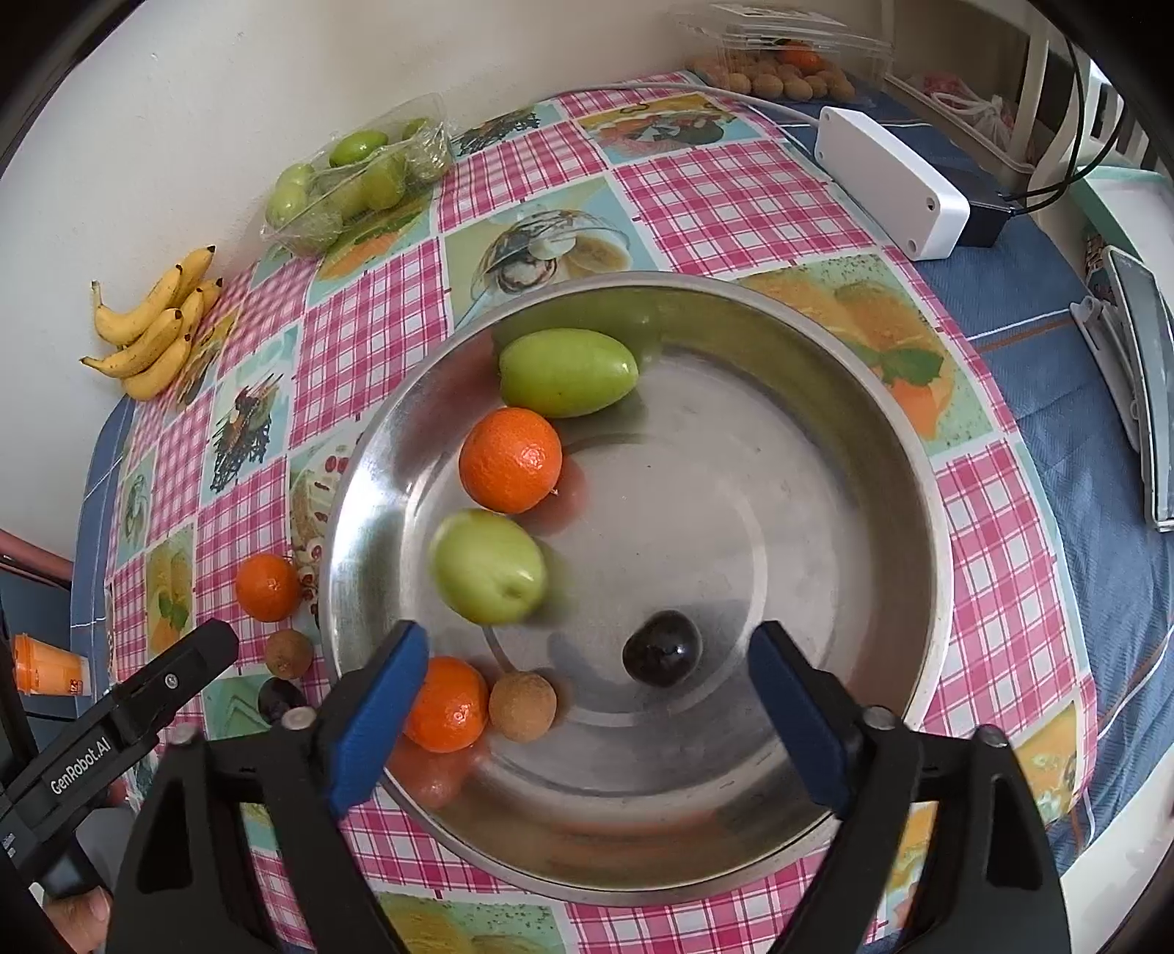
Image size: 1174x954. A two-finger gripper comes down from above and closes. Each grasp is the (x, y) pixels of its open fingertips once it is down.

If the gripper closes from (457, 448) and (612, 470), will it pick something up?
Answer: Yes

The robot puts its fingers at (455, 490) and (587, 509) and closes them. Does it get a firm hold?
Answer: Yes

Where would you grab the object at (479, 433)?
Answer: [[445, 496], [588, 528]]

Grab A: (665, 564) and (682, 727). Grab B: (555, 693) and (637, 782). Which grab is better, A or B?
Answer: A

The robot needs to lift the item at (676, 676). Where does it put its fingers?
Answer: [[638, 590], [692, 707]]

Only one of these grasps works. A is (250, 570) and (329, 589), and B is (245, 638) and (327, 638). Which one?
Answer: A

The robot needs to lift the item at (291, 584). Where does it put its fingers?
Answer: [[255, 636], [302, 528]]

